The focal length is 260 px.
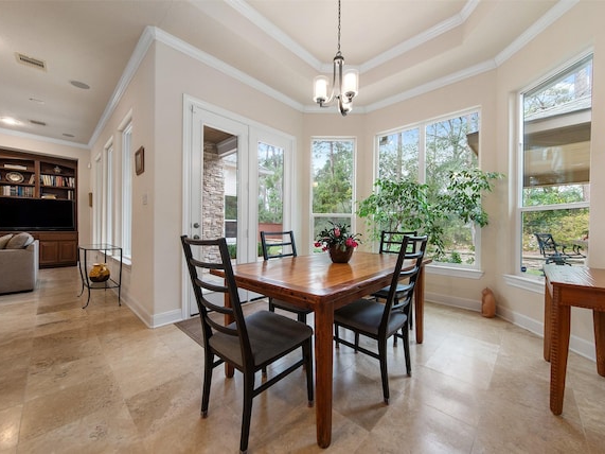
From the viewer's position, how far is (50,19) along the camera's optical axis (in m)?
2.48

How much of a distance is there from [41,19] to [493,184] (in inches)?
193

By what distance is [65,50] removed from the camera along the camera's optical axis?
2908 mm

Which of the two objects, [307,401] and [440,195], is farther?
[440,195]

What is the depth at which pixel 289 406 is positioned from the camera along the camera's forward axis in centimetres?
148

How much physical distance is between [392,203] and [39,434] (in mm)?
3557

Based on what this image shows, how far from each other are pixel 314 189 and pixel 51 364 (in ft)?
11.5

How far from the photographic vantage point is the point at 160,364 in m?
1.92

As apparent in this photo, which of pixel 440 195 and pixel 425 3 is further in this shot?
pixel 440 195

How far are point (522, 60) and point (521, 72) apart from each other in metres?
0.11

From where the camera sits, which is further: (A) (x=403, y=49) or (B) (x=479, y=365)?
(A) (x=403, y=49)

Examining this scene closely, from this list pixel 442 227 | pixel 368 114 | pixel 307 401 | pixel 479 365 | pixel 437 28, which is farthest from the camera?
pixel 368 114

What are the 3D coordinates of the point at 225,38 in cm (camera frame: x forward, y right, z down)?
(263, -78, -191)

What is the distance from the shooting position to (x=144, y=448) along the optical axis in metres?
1.21

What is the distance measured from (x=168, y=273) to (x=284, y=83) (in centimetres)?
278

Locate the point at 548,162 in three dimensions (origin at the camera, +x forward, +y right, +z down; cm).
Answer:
(248, 243, -63)

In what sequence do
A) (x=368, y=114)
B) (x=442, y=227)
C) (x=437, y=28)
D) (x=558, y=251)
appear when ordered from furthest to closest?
(x=368, y=114) → (x=442, y=227) → (x=437, y=28) → (x=558, y=251)

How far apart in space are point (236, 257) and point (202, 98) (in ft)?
6.24

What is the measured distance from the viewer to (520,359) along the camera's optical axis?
1.96 meters

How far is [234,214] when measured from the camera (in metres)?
3.30

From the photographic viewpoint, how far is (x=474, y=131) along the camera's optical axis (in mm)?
3162

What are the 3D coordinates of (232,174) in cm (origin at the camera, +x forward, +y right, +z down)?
(327, -88, -66)

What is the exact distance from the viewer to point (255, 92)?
11.4ft
